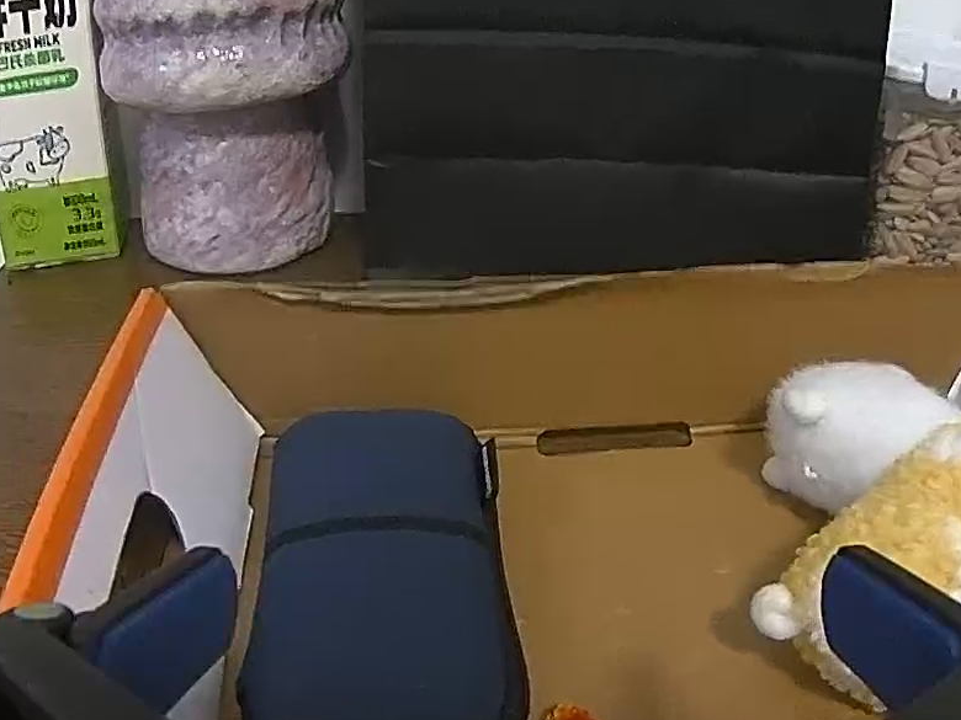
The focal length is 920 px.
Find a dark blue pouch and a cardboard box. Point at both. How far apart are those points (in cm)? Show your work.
Dark blue pouch: at (385, 662), depth ~ 21.5 cm
Cardboard box: at (616, 395), depth ~ 33.9 cm
Gap across the image ~ 8.9 cm
Depth gap = 33.9 - 21.5 = 12.4 cm
Distance = sqrt(gap across the image**2 + depth gap**2) = sqrt(8.9**2 + 12.4**2) = 15.3 cm
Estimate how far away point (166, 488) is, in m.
0.25
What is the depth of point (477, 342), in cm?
32.1
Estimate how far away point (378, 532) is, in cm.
25.3
